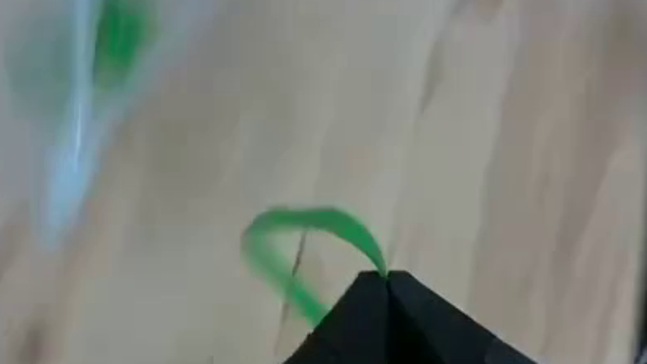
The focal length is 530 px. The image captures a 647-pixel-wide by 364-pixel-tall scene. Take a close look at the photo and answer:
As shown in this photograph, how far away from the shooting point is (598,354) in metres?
0.27

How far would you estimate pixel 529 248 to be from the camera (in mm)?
275

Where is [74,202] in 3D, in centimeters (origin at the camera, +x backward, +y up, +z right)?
(-24.0, -0.9, -11.3)

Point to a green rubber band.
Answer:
[293, 245]

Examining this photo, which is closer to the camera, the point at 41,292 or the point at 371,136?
the point at 41,292

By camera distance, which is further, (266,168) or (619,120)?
(619,120)

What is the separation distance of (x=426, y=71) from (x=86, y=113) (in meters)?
0.17

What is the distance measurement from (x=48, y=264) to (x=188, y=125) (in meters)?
0.09

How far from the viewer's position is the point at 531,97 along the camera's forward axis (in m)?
0.30

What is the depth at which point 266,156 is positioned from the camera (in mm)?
262

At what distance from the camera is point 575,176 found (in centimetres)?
29.0

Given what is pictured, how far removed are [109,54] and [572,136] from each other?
24.8 centimetres

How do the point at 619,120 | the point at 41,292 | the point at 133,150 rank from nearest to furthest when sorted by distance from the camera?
the point at 41,292 < the point at 133,150 < the point at 619,120

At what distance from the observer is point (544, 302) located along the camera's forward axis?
26.9cm

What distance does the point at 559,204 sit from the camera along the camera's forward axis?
28.4 centimetres

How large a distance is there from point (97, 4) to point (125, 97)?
0.168 feet

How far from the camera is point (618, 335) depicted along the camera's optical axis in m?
0.27

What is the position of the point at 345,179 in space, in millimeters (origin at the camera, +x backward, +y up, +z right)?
(-266, 1, 11)

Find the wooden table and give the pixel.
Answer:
(500, 105)
